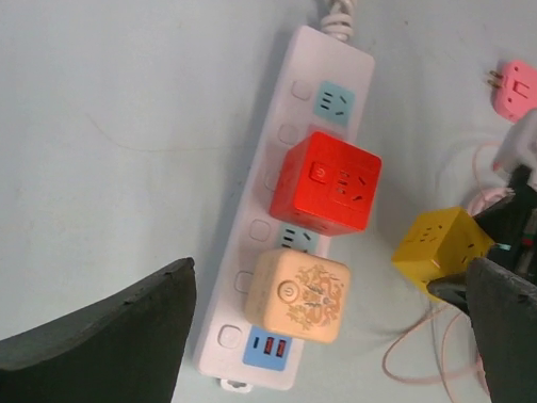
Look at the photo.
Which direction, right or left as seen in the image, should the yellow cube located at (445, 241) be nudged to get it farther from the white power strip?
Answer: Right
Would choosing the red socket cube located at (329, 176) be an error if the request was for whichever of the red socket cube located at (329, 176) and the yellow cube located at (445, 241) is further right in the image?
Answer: Yes
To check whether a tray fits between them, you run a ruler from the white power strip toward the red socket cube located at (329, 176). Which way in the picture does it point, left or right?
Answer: Right
